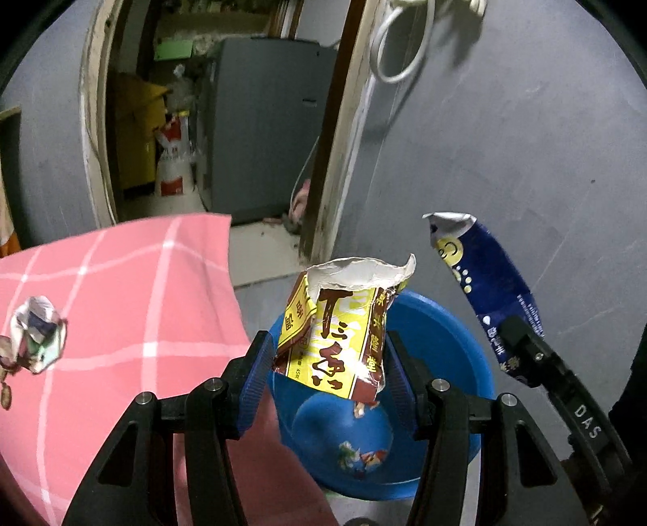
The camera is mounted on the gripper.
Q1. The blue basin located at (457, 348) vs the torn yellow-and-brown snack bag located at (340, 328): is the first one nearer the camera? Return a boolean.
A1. false

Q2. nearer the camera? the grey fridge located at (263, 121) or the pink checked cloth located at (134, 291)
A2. The nearer one is the pink checked cloth.

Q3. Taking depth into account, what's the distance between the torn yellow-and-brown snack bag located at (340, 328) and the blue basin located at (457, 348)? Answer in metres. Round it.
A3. Straight line: 0.26 m.

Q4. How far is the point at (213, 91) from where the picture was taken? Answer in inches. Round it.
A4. Maybe 26 in.

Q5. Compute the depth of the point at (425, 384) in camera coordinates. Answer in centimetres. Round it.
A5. Around 7 cm.

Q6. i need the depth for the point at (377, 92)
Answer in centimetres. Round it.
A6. I'd estimate 58 cm.

